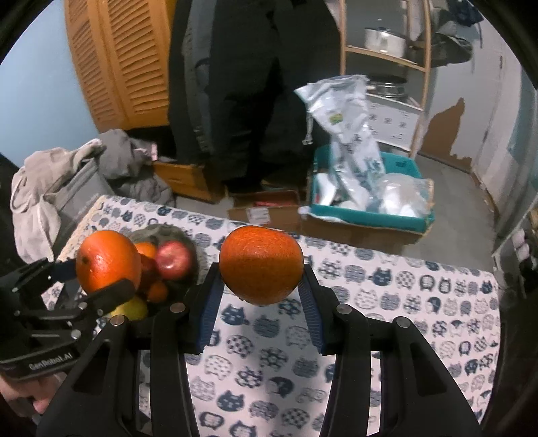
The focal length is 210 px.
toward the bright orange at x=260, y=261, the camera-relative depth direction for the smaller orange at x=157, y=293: closer
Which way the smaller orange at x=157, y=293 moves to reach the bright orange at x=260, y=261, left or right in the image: right.
